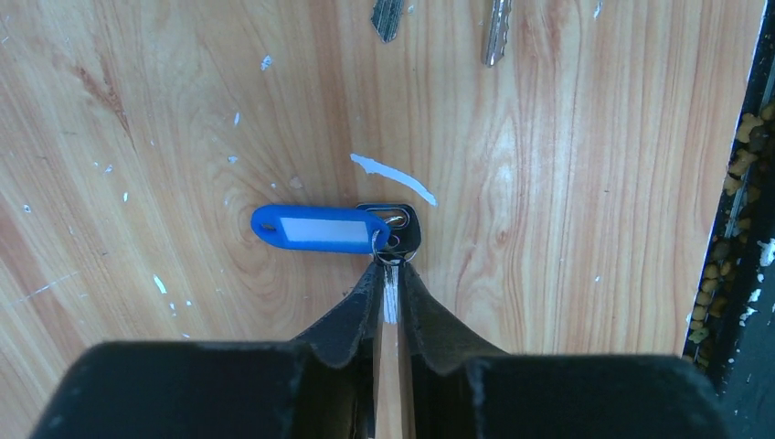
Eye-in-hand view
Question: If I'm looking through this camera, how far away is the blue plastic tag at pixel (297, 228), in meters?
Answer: 0.139 meters

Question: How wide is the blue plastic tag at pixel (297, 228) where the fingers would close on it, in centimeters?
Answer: 1.6 centimeters

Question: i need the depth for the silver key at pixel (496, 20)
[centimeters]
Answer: 11.5 centimeters

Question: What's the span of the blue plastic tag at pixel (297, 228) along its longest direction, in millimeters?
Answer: 50 millimeters

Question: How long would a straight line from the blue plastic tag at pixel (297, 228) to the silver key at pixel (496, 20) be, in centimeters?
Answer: 9.2 centimeters

